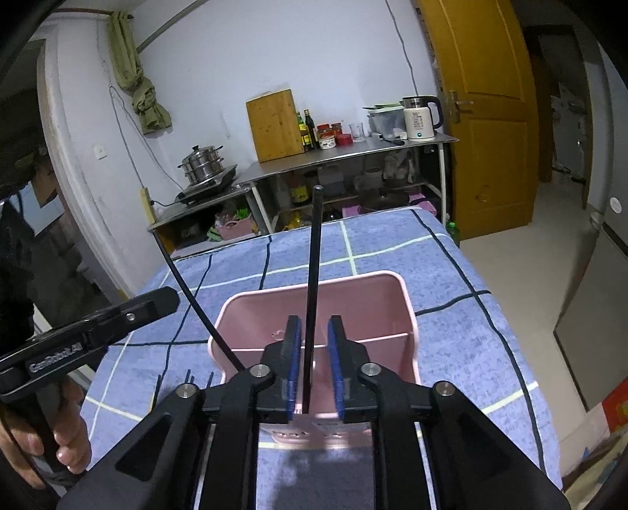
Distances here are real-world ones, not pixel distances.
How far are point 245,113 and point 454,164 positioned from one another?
52.07 inches

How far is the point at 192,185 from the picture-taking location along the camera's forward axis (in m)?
1.231

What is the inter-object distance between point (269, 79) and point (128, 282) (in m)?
1.498

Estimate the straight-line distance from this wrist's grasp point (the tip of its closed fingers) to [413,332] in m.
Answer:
0.063

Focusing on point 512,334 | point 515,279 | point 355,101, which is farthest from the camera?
point 355,101

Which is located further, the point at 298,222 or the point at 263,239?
the point at 298,222

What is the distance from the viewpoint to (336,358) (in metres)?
0.090

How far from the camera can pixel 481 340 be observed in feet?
0.741

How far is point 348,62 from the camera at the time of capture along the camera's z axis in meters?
1.092

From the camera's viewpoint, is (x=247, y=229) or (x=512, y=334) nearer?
(x=512, y=334)

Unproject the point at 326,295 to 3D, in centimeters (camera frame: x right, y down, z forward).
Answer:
(1.2, 2.5, 19.3)

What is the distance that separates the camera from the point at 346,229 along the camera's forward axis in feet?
1.663

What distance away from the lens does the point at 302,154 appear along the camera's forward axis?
1.336m

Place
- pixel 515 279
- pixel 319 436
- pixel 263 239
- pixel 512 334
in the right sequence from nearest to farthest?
pixel 319 436 → pixel 512 334 → pixel 263 239 → pixel 515 279

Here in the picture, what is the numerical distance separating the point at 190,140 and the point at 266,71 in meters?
0.709

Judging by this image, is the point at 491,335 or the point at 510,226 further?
the point at 510,226

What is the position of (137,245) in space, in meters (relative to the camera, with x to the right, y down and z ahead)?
(-1.018, -0.110, 1.144)

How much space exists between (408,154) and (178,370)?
4.924ft

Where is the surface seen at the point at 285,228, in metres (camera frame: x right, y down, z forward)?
(-0.165, -0.229, 1.523)

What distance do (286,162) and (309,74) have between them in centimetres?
63.3

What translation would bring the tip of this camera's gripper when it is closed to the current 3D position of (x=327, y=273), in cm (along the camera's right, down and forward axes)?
(2.5, -2.1, 28.8)

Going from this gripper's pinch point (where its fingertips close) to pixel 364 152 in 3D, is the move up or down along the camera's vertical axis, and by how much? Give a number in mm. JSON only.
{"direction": "up", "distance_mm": 564}

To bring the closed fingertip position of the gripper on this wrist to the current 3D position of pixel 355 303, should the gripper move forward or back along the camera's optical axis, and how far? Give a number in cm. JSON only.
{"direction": "forward", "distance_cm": 6.4}

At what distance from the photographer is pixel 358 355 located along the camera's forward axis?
0.293ft

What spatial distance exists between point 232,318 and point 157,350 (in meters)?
0.290

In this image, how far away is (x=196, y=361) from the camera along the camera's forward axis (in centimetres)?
32.5

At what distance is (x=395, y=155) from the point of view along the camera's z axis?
4.163ft
